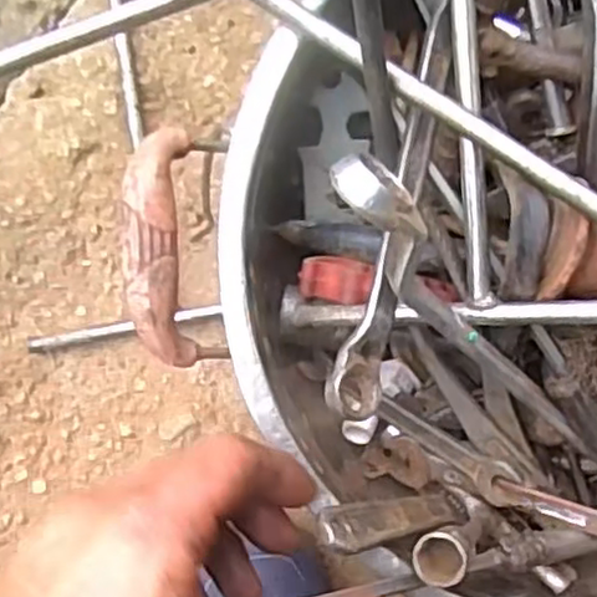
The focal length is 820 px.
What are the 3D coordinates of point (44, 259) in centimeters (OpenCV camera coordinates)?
(-14.0, -2.0, 48.1)

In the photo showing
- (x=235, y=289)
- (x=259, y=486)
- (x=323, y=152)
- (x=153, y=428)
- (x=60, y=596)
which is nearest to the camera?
(x=60, y=596)

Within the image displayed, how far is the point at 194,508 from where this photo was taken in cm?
24.5

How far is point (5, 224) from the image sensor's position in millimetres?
482

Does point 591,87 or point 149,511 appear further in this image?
point 591,87

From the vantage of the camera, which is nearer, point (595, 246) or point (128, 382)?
point (595, 246)

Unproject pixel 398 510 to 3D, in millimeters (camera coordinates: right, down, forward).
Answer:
(41, 88, 330)

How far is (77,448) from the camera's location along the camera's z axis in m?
0.479

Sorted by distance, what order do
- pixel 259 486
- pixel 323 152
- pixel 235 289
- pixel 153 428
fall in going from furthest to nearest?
pixel 153 428
pixel 323 152
pixel 235 289
pixel 259 486

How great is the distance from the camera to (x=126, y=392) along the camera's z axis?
475 mm

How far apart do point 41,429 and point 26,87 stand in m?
0.190

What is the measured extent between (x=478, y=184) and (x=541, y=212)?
2.7 centimetres

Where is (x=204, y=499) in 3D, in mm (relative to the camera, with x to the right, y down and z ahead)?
(-28, 61, 249)

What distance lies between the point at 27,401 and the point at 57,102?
167mm

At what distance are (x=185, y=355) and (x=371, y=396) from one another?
7.3 cm

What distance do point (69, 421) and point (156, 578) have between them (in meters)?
0.264

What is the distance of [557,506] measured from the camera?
34.2 cm

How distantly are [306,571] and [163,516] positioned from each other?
0.213 meters

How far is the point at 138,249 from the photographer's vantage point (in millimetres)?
300

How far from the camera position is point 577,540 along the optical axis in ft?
1.110

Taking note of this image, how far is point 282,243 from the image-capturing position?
374mm

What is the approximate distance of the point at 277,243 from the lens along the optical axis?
0.374 meters
